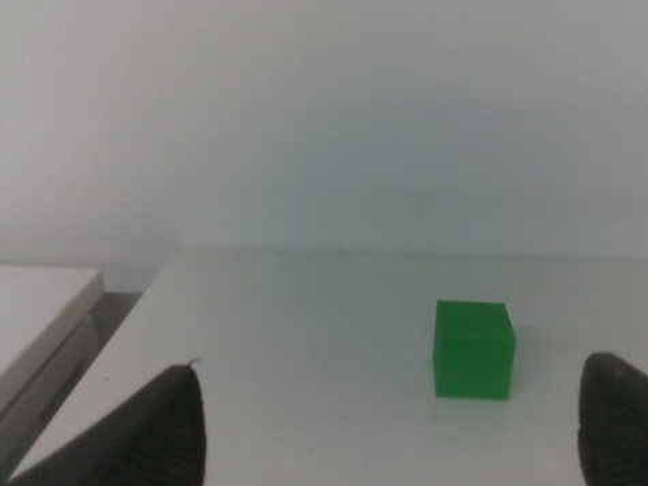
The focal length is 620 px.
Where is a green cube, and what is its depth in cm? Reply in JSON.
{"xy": [475, 339], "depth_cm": 41.7}
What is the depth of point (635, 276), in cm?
60.7
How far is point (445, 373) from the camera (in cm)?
43.0
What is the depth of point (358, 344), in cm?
49.4
